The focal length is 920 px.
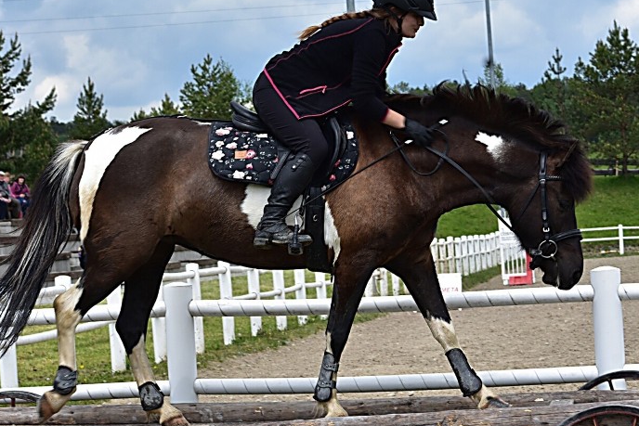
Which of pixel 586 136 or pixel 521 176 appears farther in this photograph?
pixel 586 136

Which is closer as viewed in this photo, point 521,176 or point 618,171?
point 521,176

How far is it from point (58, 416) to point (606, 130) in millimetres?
51659

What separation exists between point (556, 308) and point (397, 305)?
461 inches

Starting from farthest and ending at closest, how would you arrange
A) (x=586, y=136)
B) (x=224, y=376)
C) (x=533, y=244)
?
(x=586, y=136) > (x=224, y=376) > (x=533, y=244)

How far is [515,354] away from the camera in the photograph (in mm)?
10738

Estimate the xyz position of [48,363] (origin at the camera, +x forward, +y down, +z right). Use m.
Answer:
(11.09, 1.81, -3.27)

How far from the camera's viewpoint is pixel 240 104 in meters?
5.05

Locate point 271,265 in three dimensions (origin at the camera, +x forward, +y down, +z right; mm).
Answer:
(4931, 283, -255)

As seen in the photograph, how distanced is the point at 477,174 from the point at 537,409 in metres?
1.38

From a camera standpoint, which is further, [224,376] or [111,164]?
[224,376]

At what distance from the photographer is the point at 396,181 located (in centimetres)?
470

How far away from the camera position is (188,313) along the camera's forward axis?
219 inches

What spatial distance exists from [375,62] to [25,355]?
8719 mm

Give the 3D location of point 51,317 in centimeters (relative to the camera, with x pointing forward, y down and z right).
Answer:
(591, 67, -172)

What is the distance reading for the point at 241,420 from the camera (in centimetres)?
503

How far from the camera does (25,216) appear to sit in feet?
17.1

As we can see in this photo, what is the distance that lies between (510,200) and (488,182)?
15 centimetres

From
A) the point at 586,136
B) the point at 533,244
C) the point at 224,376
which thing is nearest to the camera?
the point at 533,244

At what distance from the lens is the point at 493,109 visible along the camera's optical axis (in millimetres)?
4943

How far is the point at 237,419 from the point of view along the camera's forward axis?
198 inches

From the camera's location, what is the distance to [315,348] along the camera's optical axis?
1220 cm

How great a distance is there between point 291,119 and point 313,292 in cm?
1341
